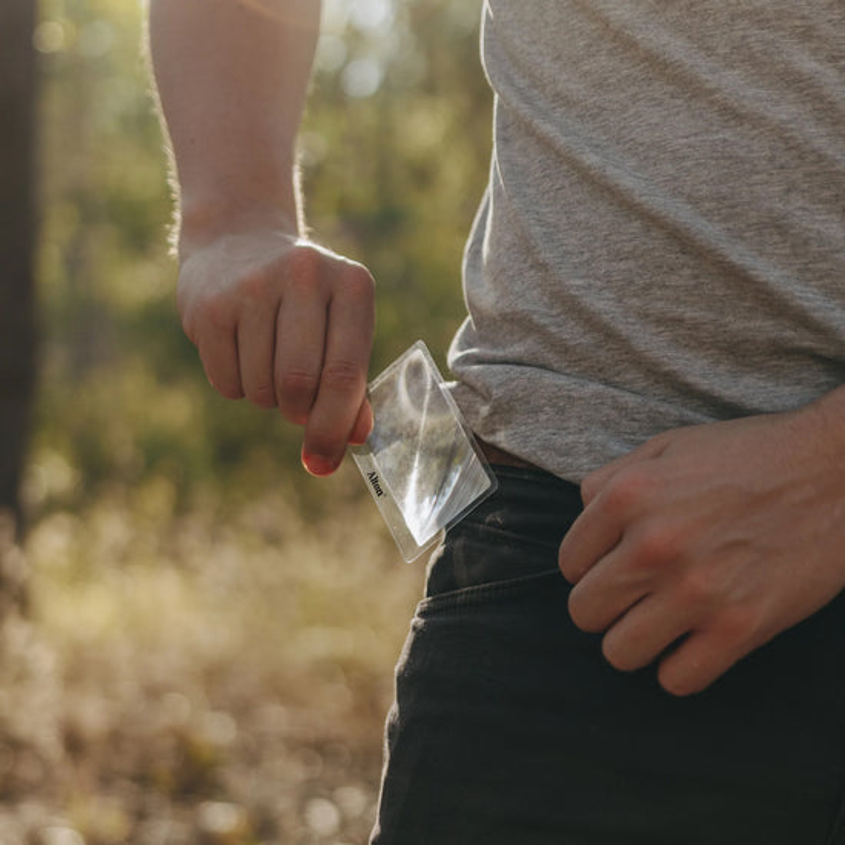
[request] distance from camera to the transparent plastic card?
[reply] About 70.2 centimetres
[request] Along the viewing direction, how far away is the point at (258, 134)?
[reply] About 75.2 centimetres
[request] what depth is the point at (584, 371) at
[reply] About 67.7 centimetres
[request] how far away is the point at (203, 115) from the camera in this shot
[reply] About 75.1 centimetres
